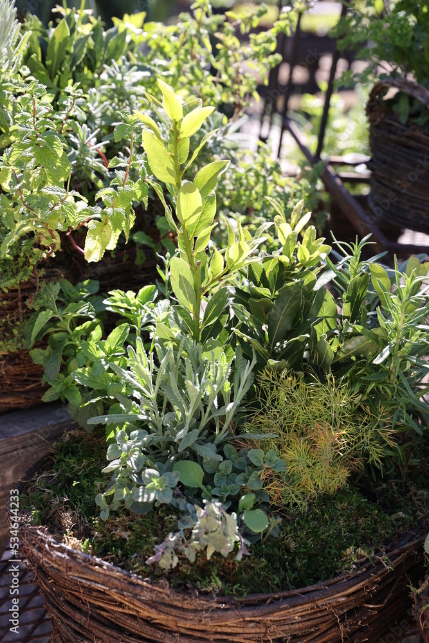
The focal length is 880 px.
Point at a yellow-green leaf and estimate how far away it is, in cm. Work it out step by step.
Position in the image: (159, 159)
Edge pixels: (145, 130), (171, 182)
Span in pixels = sqrt((171 - 145)**2 + (182 - 130)**2) = 58 px
Real span ~ 6.3 cm
Depth = focal length * real span / span in pixels = 880 * 6.3 / 58 = 95.6 cm
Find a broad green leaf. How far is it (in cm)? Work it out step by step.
Position in the image: (284, 312)
Edge pixels: (271, 344), (298, 281)
Span in pixels = sqrt((298 - 271)**2 + (344 - 281)**2) = 69 px
Real span ~ 7.9 cm
Depth = focal length * real span / span in pixels = 880 * 7.9 / 69 = 100.8 cm
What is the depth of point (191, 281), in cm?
98.3
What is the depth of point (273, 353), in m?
1.058
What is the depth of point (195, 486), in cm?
95.9
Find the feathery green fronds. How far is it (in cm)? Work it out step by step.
Position in the image: (316, 435)
Edge pixels: (258, 413), (381, 461)
Span in pixels = sqrt((381 - 258)**2 + (461 - 413)**2) = 132 px
Real span ~ 15.2 cm
Depth = focal length * real span / span in pixels = 880 * 15.2 / 132 = 101.3 cm
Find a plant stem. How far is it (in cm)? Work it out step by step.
Position in the image: (197, 299)
Edge pixels: (196, 341), (198, 261)
Span in pixels = sqrt((198 - 196)**2 + (341 - 261)**2) = 80 px
Real span ~ 9.0 cm
Depth = focal length * real span / span in pixels = 880 * 9.0 / 80 = 99.0 cm
